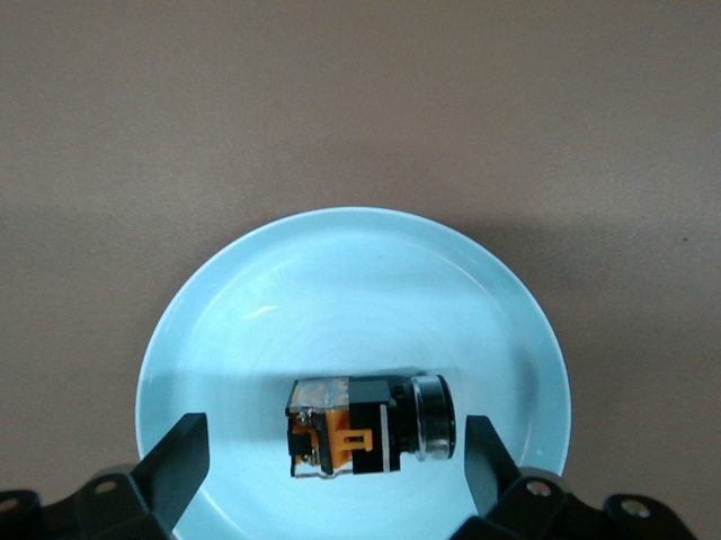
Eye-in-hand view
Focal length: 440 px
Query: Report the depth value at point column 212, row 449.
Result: 19.8 centimetres
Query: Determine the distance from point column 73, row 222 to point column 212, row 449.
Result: 11.9 centimetres
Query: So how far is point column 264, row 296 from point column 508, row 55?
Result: 15.0 centimetres
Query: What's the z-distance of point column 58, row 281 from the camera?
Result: 19.5 centimetres
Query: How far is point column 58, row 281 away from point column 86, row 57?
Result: 9.8 centimetres
